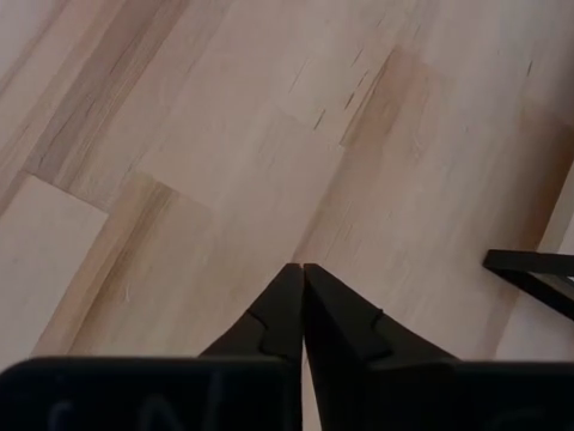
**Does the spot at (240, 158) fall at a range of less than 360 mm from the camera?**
Yes.

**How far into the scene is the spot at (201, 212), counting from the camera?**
Around 20.1 cm.

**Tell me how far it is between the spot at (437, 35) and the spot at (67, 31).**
Around 21.2 cm.

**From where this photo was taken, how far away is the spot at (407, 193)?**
Around 23.0 cm.

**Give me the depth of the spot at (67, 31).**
Around 19.2 cm.

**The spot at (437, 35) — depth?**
Around 24.4 cm.

